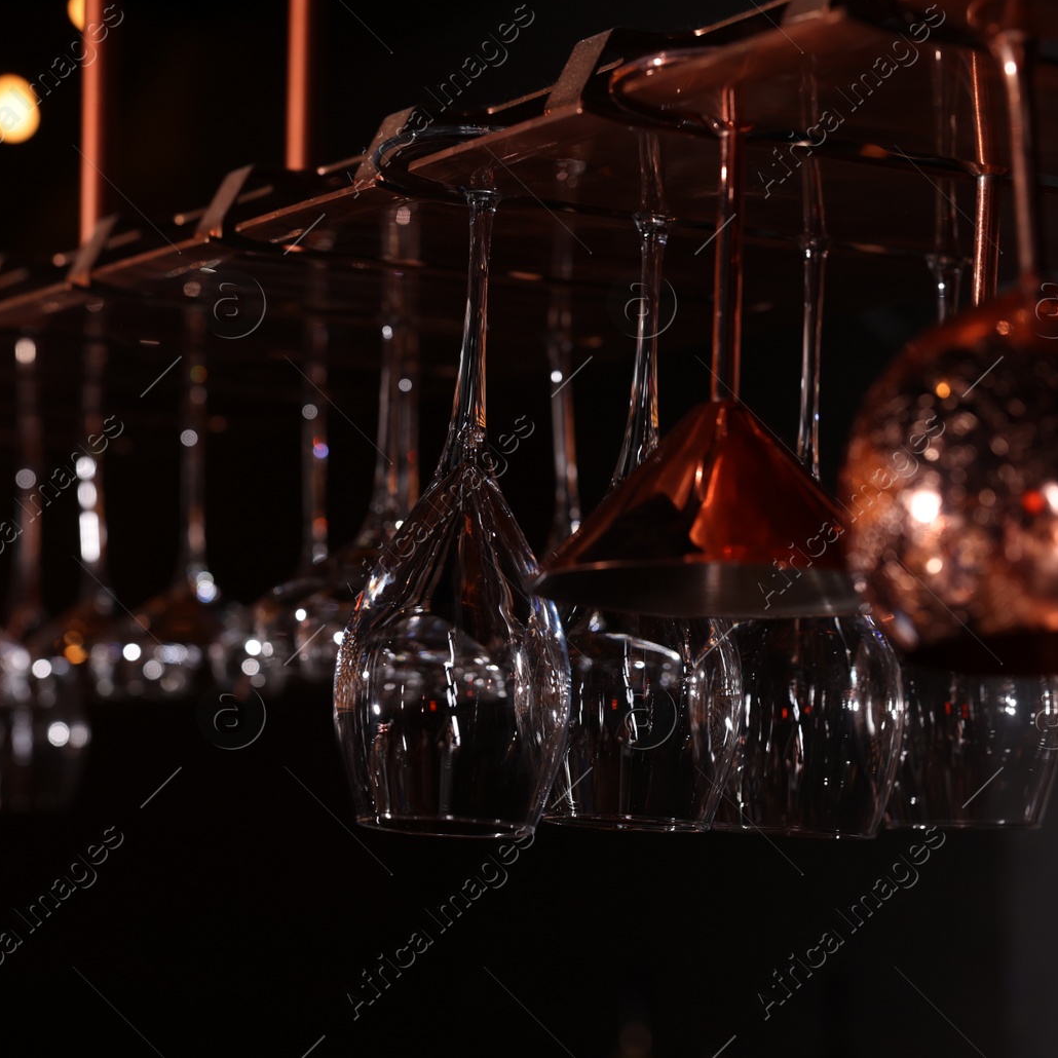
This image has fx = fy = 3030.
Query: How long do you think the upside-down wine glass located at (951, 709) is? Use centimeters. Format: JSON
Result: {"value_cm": 21.5}
